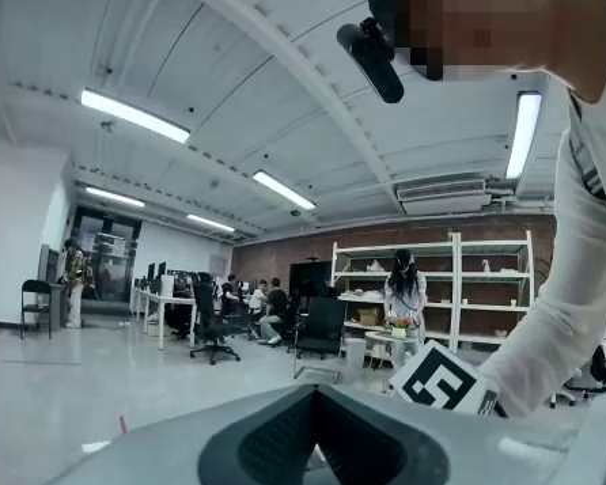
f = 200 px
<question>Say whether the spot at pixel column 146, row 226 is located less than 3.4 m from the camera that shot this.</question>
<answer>No</answer>
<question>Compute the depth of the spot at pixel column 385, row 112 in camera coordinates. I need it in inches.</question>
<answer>78 in</answer>
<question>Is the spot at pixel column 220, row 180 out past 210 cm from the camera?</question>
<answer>Yes</answer>
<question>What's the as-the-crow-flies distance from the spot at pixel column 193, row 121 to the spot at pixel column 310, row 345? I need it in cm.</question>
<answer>305 cm</answer>
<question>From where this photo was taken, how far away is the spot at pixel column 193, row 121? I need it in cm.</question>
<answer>232 cm</answer>
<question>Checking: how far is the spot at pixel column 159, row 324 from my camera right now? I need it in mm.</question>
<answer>2436 mm</answer>
